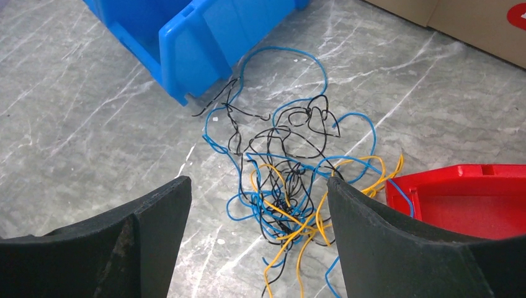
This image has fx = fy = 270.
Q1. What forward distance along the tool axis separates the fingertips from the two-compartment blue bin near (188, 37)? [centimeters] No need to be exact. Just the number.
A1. 16

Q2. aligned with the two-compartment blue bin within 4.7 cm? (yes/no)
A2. No

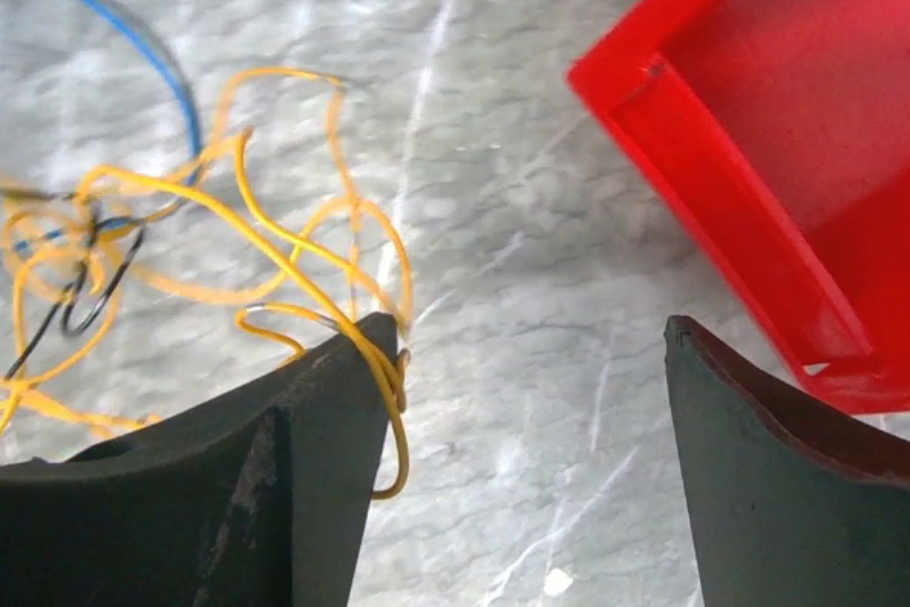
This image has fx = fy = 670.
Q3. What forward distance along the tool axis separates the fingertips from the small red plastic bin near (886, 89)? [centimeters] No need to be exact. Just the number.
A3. 8

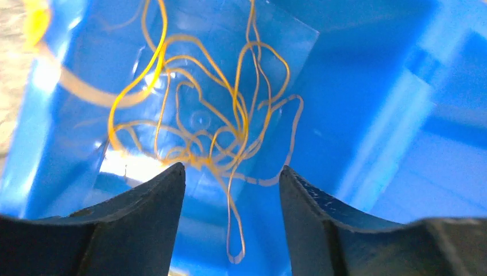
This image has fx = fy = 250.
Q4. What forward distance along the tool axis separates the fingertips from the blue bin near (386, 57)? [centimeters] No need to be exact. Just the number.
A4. 3

